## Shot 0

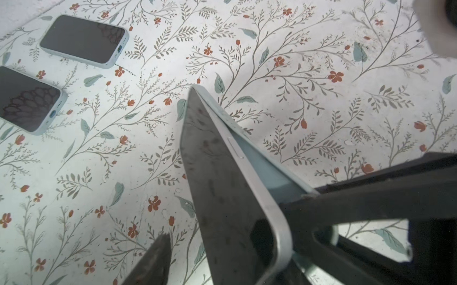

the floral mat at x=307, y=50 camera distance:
26.7 cm
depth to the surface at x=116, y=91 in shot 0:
26.3 cm
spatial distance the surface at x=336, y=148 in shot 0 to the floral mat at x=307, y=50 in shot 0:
13.8 cm
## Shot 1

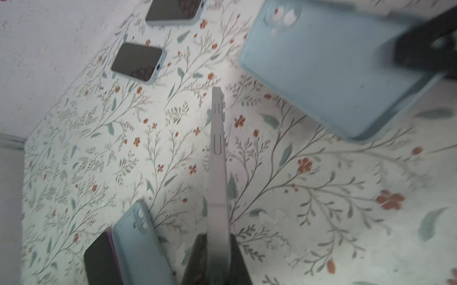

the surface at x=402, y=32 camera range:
11.7 cm
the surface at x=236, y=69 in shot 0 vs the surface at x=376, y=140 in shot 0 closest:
the surface at x=376, y=140 in shot 0
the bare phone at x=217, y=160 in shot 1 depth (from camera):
8.4 cm
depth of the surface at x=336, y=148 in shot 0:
22.3 cm
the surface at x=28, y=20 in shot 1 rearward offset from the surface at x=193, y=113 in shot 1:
9.7 cm
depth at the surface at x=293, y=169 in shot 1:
21.2 cm
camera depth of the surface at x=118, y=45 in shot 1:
43.4 cm
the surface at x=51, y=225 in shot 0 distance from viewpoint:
20.8 cm
